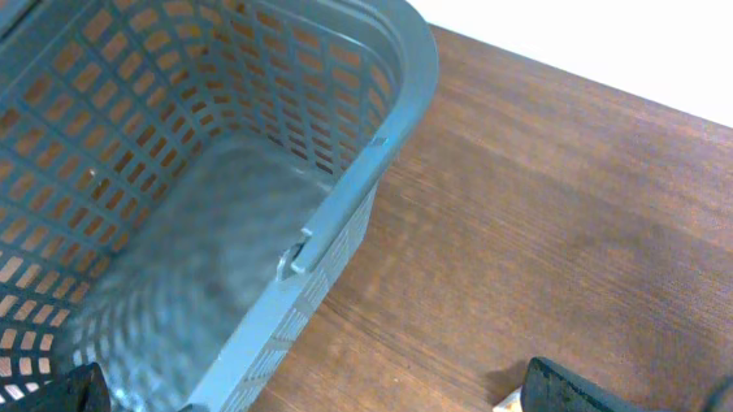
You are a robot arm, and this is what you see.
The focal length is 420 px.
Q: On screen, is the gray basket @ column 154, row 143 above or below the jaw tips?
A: Above
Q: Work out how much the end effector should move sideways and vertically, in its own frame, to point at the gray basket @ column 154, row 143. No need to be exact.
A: Left 18 centimetres, down 4 centimetres
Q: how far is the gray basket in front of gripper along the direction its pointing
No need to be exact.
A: ~38 centimetres
